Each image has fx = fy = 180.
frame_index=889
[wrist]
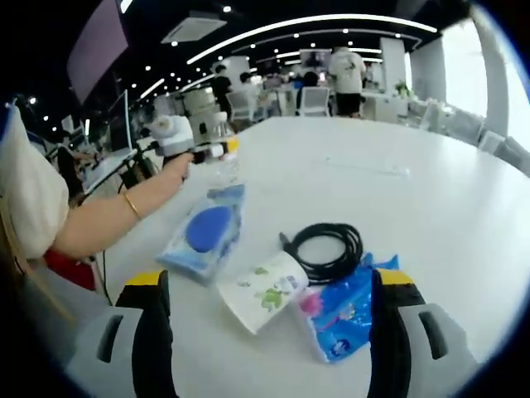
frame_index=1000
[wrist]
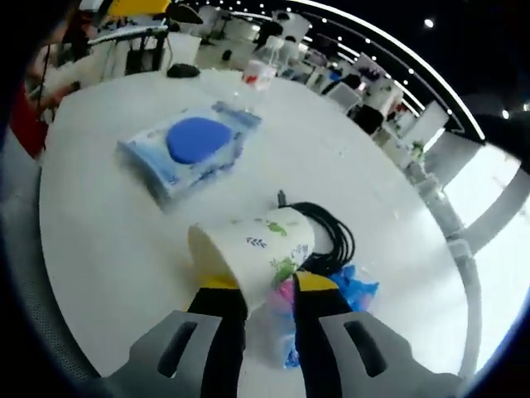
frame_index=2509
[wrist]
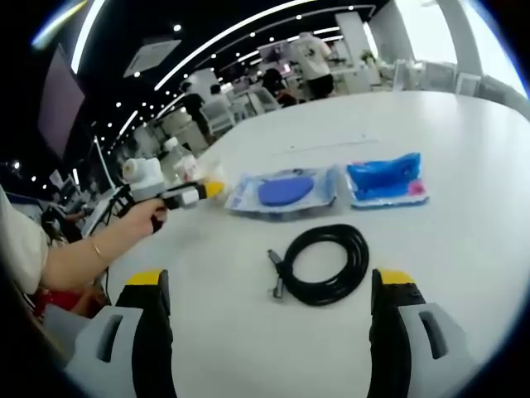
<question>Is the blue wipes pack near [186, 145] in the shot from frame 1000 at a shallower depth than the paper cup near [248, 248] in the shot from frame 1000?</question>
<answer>No.</answer>
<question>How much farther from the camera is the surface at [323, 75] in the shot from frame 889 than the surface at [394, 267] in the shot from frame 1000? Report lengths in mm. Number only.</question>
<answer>2232</answer>
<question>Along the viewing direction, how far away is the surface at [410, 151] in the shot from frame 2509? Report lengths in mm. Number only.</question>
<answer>268</answer>
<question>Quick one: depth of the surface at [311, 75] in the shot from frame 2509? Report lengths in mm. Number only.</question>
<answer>1966</answer>
